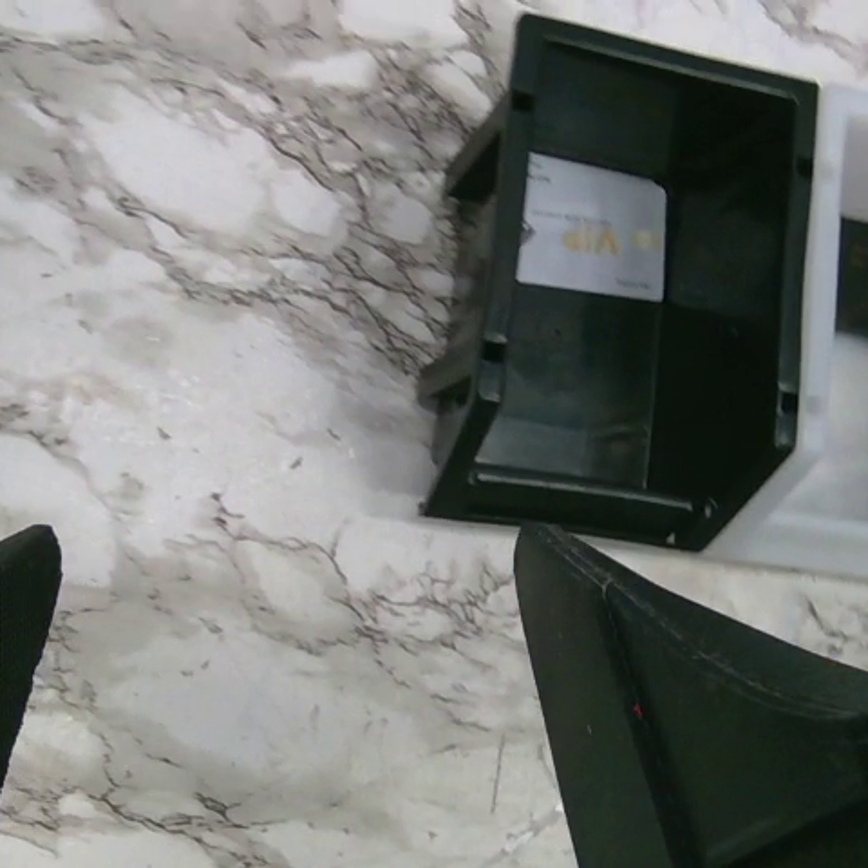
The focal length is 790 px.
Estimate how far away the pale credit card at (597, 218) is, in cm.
37.2
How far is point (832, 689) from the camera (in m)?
0.071
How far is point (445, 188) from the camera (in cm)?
34.5
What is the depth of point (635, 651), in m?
0.095
